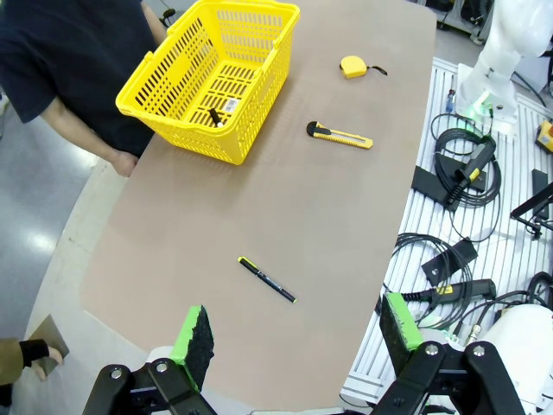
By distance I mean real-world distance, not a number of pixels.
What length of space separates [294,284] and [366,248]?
0.15 m

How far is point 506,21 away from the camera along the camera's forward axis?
0.51 metres

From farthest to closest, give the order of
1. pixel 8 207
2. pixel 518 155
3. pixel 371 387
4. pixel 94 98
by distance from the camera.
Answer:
pixel 8 207, pixel 518 155, pixel 94 98, pixel 371 387

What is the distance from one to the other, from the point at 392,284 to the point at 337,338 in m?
0.23

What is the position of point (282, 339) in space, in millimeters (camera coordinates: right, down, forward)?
(13, 235, 533)

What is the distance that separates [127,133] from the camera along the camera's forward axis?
0.82 m

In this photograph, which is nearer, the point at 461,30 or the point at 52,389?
the point at 52,389

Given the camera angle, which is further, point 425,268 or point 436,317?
point 425,268

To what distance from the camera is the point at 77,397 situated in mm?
1308

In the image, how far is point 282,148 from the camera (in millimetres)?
659

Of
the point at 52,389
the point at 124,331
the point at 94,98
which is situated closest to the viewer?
the point at 124,331

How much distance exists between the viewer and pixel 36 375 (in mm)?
1335

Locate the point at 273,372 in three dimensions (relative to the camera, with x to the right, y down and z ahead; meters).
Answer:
(-0.002, 0.294, 0.514)

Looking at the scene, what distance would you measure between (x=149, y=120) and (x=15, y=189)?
7.569 ft

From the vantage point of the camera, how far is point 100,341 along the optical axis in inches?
55.46

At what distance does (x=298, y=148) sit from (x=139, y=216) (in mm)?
376

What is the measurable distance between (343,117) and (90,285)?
68.5 cm

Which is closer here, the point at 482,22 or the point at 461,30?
the point at 482,22

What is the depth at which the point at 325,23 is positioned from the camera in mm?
783

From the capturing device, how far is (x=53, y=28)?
1.547 feet

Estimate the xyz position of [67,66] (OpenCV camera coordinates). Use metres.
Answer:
(-0.481, -0.333, 0.560)

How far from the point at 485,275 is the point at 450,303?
136 millimetres

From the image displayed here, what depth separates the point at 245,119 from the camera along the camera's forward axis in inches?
21.01
